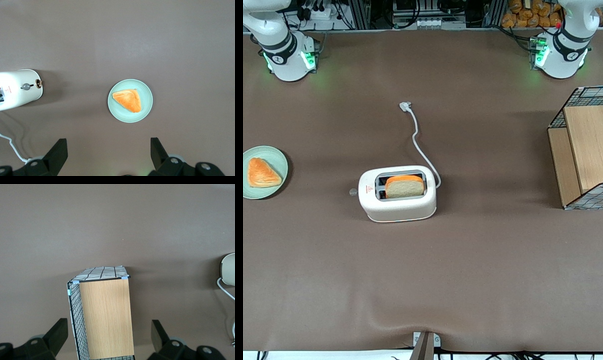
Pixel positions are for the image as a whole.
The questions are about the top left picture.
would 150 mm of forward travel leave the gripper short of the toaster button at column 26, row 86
yes
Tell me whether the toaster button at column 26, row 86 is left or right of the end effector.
left
